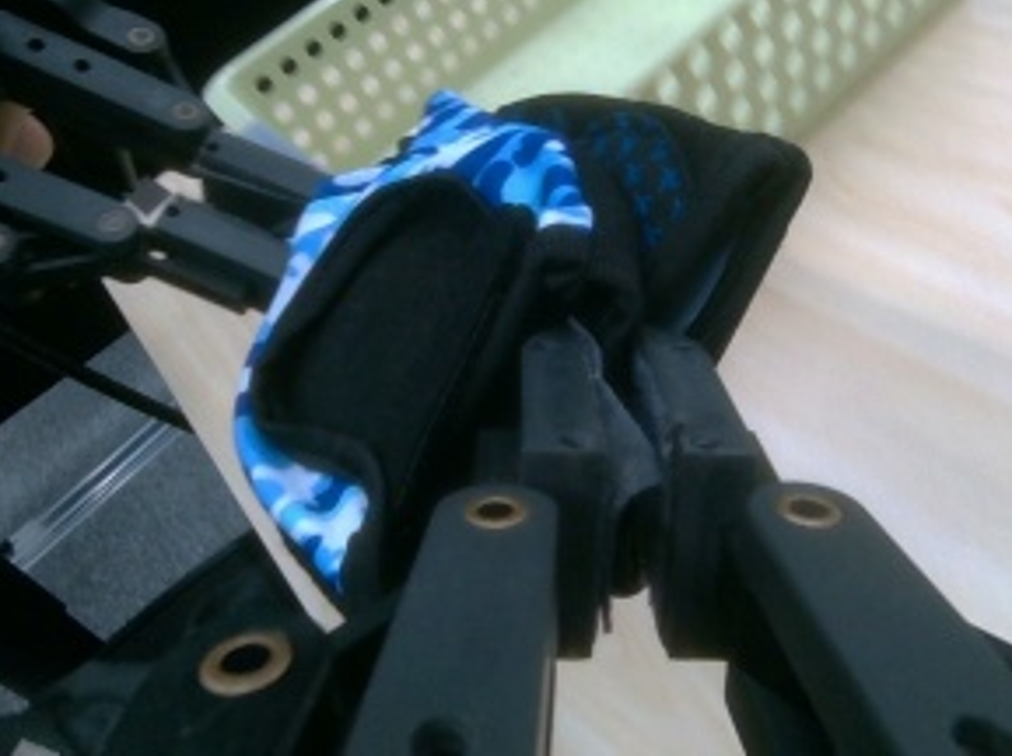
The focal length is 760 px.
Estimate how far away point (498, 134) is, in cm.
11.9
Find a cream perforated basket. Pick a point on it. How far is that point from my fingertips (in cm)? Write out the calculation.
Where the fingertips would meet: pixel (594, 380), depth ~ 11.2 cm
Cream perforated basket: pixel (723, 15), depth ~ 24.6 cm
Forward = object depth - fingertip depth = 24.6 - 11.2 = 13.4 cm
Right of the fingertips ~ 5.2 cm
Down from the fingertips ~ -11.0 cm
Total distance = sqrt(forward**2 + right**2 + down**2) = sqrt(13.4**2 + 5.2**2 + (-11.0)**2) = 18.1 cm
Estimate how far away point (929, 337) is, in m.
0.24
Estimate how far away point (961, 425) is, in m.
0.22
